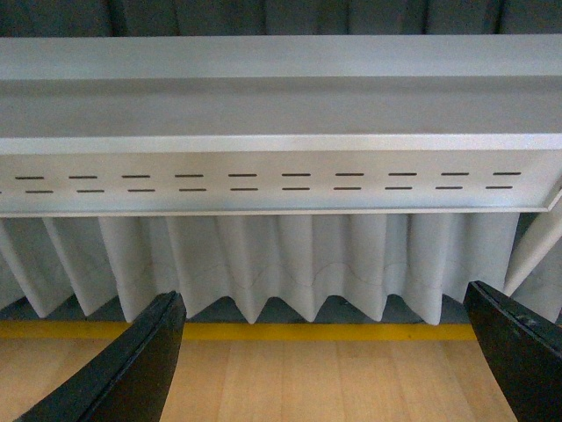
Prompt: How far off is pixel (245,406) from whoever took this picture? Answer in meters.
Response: About 0.659 m

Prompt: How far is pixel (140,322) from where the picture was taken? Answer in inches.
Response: About 3.3 in

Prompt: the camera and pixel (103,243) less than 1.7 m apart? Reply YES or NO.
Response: YES

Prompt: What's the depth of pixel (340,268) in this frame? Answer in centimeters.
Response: About 77.0 cm

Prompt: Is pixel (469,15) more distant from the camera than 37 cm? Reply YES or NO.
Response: YES

